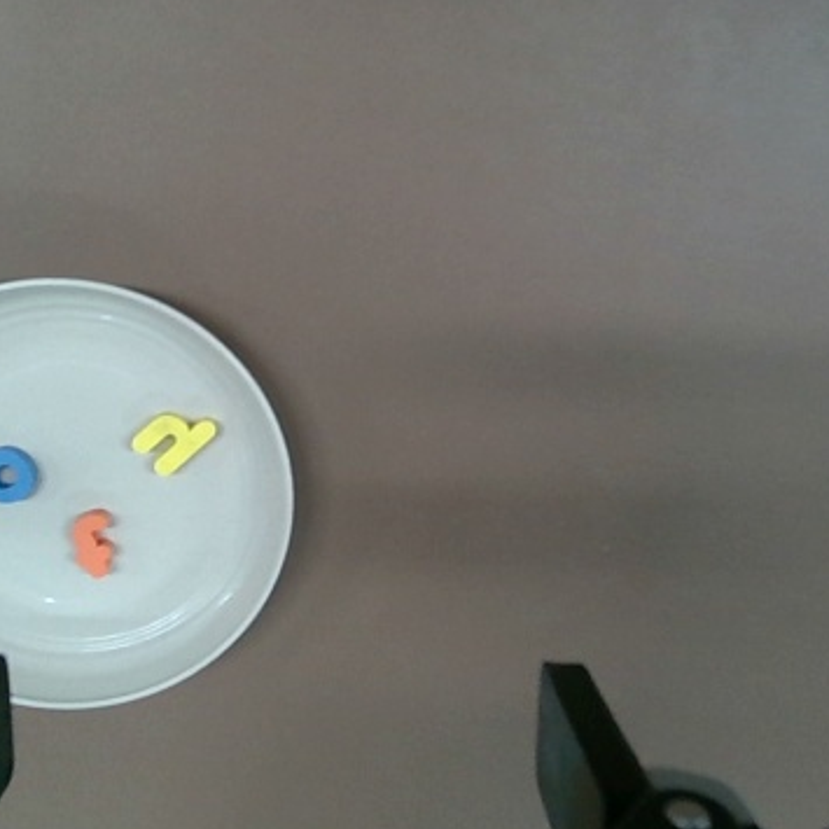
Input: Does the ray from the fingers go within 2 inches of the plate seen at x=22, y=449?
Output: No.
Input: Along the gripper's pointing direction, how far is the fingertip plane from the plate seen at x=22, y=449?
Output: 243 millimetres.
